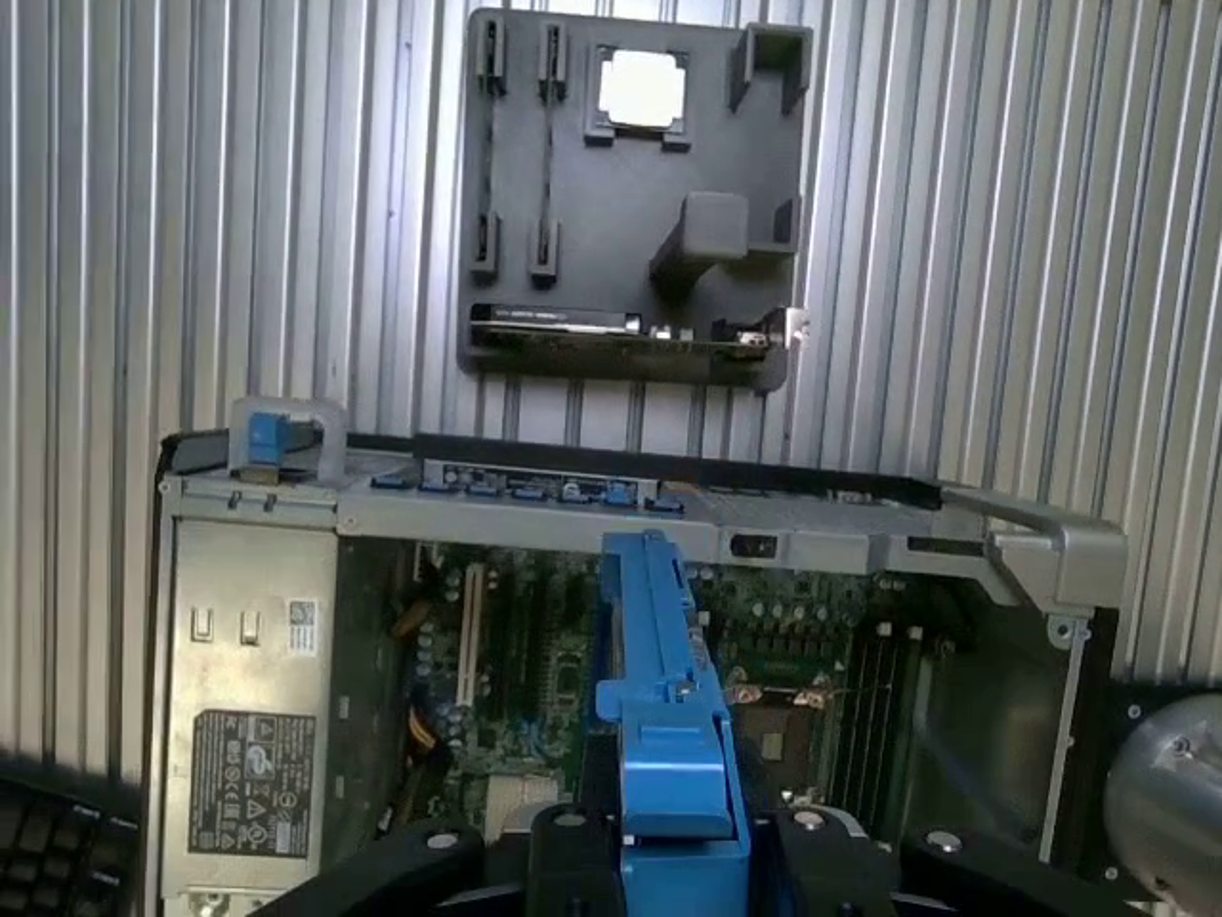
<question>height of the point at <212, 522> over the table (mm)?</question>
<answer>158</answer>
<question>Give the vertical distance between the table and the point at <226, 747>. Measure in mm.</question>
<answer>151</answer>
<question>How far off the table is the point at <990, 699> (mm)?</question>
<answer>78</answer>
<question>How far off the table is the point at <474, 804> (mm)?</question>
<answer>0</answer>
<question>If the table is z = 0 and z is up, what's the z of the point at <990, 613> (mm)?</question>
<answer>73</answer>
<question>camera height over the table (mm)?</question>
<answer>471</answer>
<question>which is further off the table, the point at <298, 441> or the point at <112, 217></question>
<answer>point at <298, 441></answer>
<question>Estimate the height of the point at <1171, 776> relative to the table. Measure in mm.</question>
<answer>19</answer>
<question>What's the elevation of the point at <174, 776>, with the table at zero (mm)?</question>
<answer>151</answer>
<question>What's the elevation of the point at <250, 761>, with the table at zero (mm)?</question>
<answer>151</answer>
